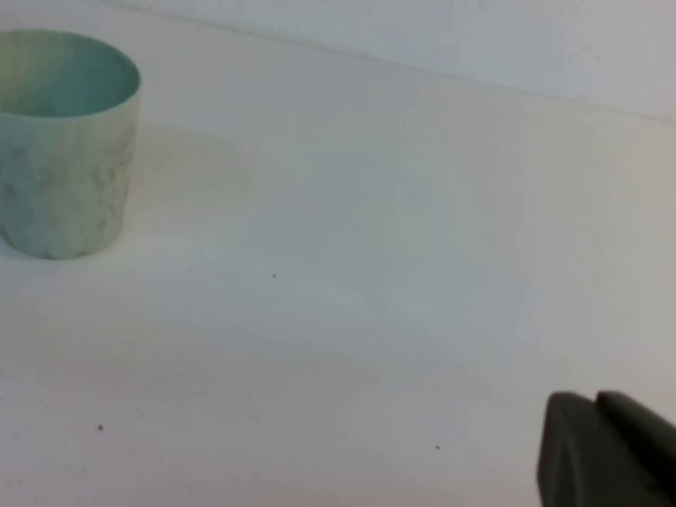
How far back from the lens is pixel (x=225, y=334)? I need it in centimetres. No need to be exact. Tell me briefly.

The camera is 31 centimeters from pixel (x=225, y=334).

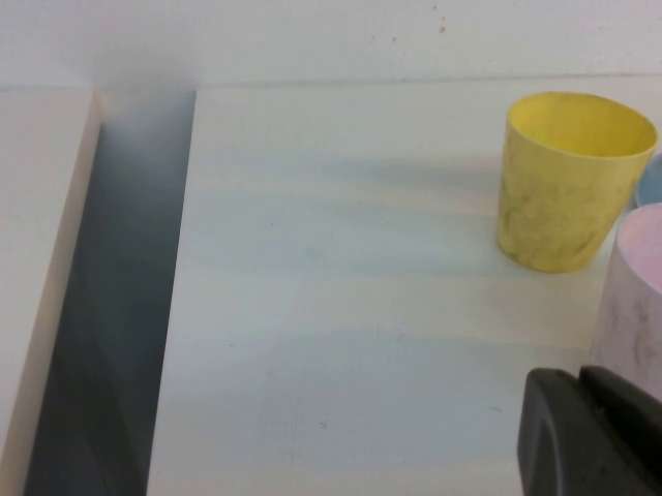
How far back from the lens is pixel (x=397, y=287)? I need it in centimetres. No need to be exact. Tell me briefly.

The camera is 37 centimeters from pixel (x=397, y=287).

